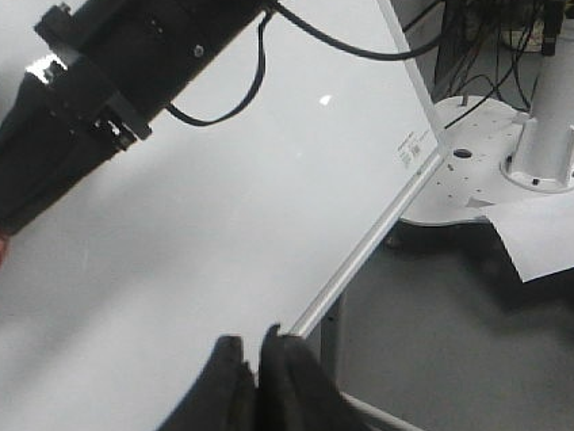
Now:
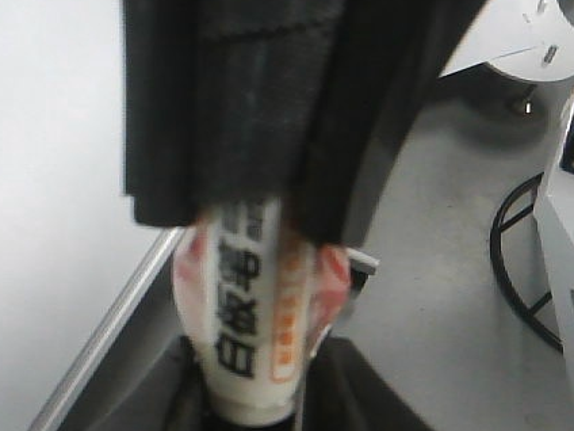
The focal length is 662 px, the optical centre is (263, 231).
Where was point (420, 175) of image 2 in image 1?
[524, 376]
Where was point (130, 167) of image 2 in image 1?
moved
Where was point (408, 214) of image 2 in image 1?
[513, 416]
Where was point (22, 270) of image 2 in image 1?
[138, 377]
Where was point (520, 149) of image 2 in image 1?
out of view
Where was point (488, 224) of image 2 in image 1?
out of view
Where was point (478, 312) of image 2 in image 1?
out of view
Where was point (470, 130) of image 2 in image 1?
out of view
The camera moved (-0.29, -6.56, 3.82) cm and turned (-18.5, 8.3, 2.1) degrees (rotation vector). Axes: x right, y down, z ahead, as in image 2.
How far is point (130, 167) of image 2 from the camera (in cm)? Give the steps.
Match in image 1: it moved, so can't triangulate
Depth ≈ 8.1 cm
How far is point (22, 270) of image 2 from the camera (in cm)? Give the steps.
Match in image 1: (138, 377)
Lens distortion: small
With the camera's turn undone = (138, 377) rotated by (18.5, -8.3, -2.1) degrees = (40, 168)
Disparity in y = 168 - 270 = -102 px
Pixels from centre = 168 - 231 = -63 px
Depth = (focal length · move down - pixels from centre · move ahead) / disparity = (662 · (-6.56) - (-63) · 3.82) / (-102) = (-4342.72 - (-240.66)) / (-102) = -4102.06 / (-102) = 40.2 cm
